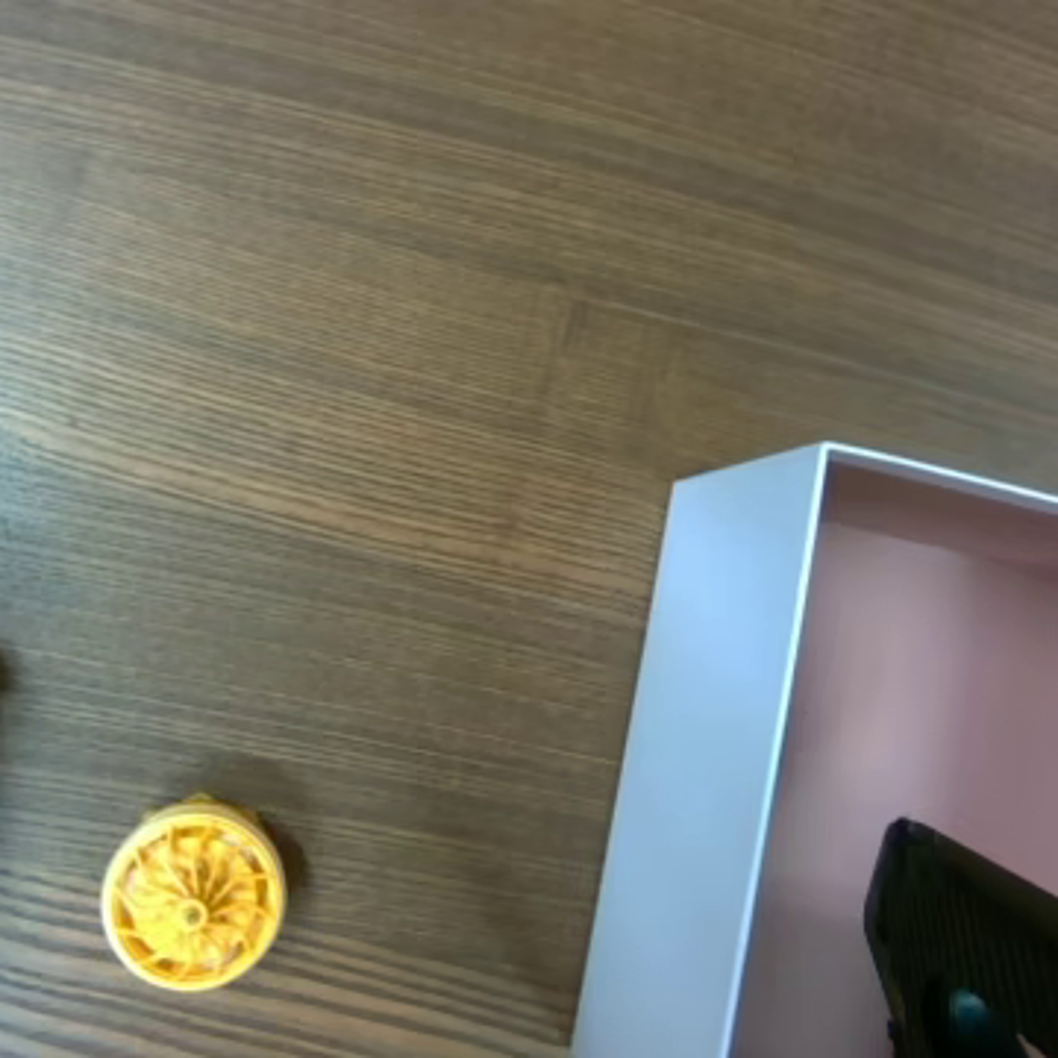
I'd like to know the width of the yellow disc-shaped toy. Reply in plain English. About 5.2 cm across.
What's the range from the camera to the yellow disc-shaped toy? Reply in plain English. I'd estimate 26.8 cm.
